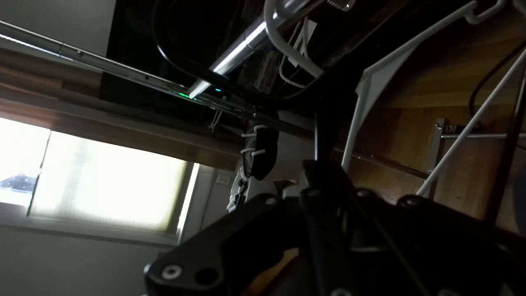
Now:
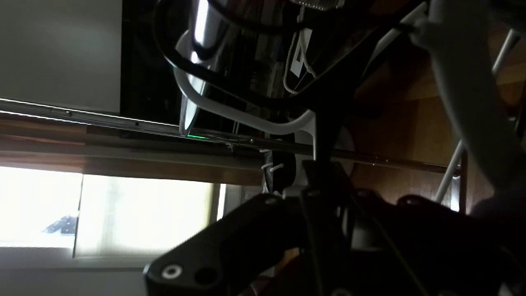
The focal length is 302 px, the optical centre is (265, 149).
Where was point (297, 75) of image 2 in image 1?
[295, 65]
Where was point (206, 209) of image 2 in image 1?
[175, 185]
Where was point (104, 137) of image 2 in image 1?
[80, 96]
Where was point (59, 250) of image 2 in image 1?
[12, 207]
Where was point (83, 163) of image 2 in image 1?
[53, 118]
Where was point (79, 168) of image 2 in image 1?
[48, 124]
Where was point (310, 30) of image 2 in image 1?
[314, 23]
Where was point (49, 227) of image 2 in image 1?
[4, 181]
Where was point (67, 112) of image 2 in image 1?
[78, 51]
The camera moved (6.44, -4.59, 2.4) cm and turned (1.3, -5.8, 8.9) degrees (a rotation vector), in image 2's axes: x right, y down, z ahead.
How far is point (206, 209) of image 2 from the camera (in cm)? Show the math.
Same point in image 1: (175, 185)
Lens distortion: small
With the camera's turn undone = (175, 185) rotated by (-1.3, 5.8, -8.9) degrees = (214, 202)
Parallax in x = 214 - 206 = 8 px, too small to triangulate
Estimated depth: about 245.6 cm
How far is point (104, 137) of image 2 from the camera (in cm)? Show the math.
Same point in image 1: (80, 96)
Lens distortion: small
With the camera's turn undone = (80, 96) rotated by (-1.3, 5.8, -8.9) degrees = (115, 131)
Parallax in x = 115 - 104 = 11 px
Pixels from centre = 115 - 265 = -150 px
Depth = (focal length * move right - pixels from centre * move ahead) / parallax = (302 * 6.44 - (-150) * 2.4) / 11 = (1944.88 - (-360)) / 11 = 2304.88 / 11 = 209.5 cm
